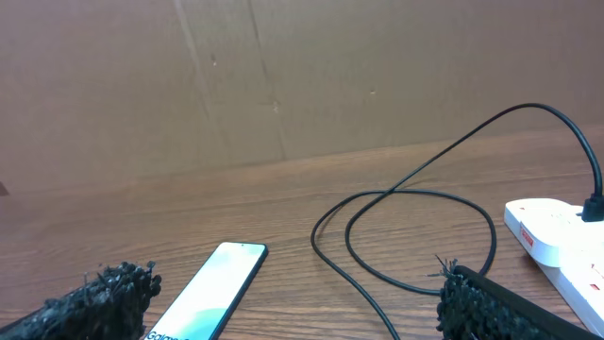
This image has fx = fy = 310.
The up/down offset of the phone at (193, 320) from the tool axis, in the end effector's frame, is 20.3 centimetres down.
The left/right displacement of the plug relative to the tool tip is 24.3 centimetres right.
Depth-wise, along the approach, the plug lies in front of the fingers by 14.4 centimetres.
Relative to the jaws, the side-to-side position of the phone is 11.0 centimetres left.
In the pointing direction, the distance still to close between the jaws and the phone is 14.9 centimetres.
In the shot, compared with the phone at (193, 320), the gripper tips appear higher.
